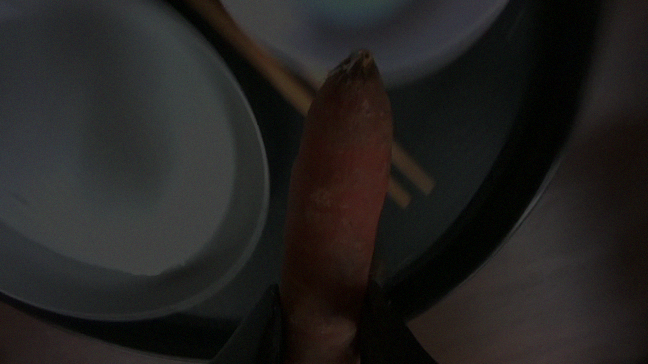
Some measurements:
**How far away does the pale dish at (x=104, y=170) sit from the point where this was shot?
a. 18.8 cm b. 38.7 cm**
a

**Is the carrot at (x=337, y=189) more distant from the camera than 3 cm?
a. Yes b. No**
a

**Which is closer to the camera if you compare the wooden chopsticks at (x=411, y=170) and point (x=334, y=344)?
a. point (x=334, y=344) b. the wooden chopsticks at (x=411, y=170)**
a

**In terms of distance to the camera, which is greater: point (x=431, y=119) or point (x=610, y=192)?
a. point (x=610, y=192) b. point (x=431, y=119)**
a

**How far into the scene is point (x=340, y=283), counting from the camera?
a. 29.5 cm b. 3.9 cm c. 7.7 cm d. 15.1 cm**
c

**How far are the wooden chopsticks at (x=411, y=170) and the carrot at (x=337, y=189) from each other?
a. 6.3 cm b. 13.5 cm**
b

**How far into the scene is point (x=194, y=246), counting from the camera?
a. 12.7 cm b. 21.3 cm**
b

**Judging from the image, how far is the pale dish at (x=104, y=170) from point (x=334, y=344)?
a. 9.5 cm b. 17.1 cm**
b

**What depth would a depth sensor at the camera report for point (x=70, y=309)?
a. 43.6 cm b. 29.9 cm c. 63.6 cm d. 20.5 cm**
d

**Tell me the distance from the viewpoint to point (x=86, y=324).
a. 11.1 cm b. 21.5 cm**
b

